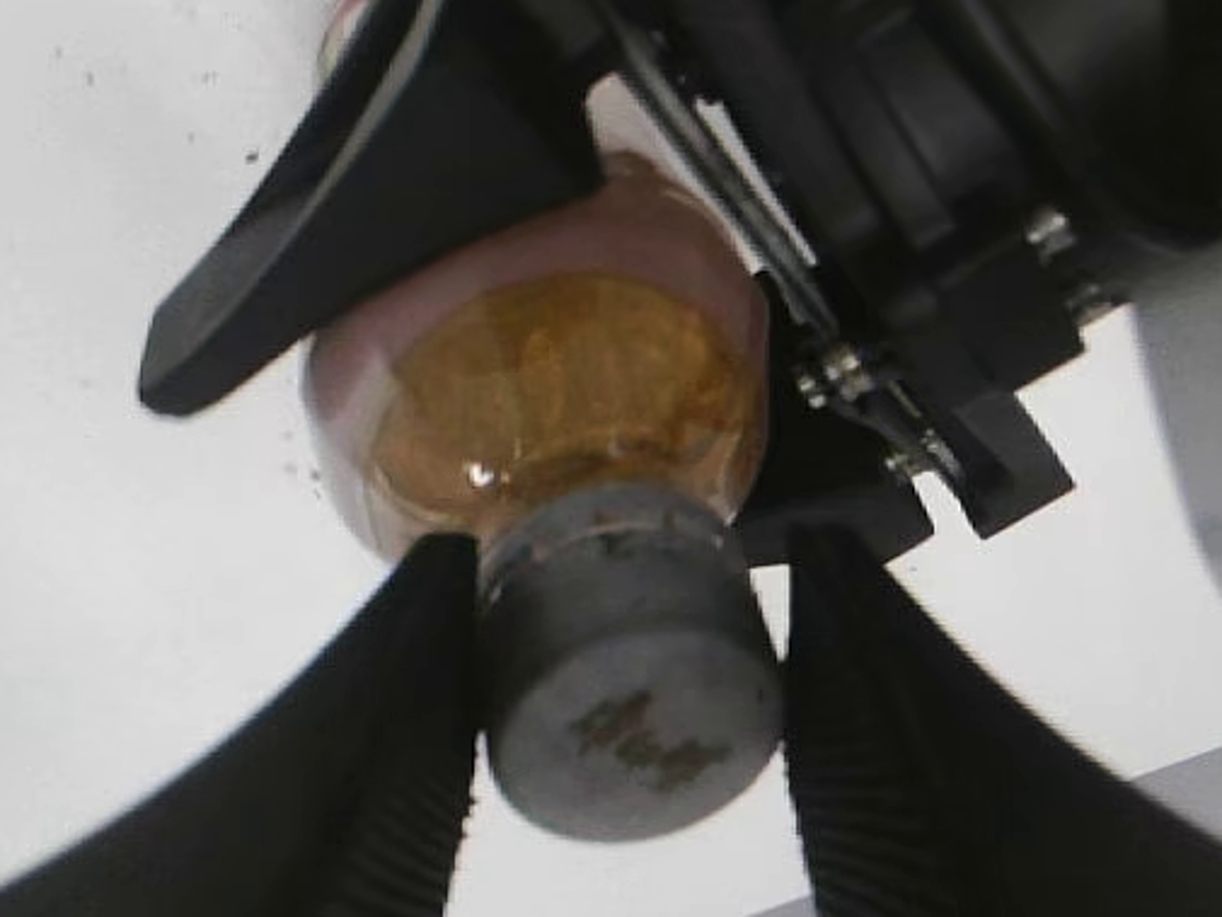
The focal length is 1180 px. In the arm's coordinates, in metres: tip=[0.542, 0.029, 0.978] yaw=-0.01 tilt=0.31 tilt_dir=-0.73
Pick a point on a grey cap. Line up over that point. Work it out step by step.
Grey cap: pixel (632, 673)
Where the gripper would land: (640, 622)
Error right in the picture ≈ -0.003 m
Error up in the picture ≈ 0.006 m (as if seen from straight overhead; perspective puts the point's pixel below the landing spot)
Picture right, in the arm's axes = (cos(yaw), sin(yaw)) = (cos(-0.01), sin(-0.01)) = (1.000, -0.010)
Picture up, in the arm's axes = (-sin(yaw), cos(yaw)) = (0.010, 1.000)
Move = error right × picture right + error up × picture up = -0.003 × (1.000, -0.010) + 0.006 × (0.010, 1.000) = (-0.003, 0.006) m
Target = tip + move = (0.542, 0.029) + (-0.003, 0.006) = (0.539, 0.035) m
Distance to move = √((-0.003)² + 0.006²) = 0.007 m
Already lined up (within 0.02 m)? 0.007 < 0.02, so yes
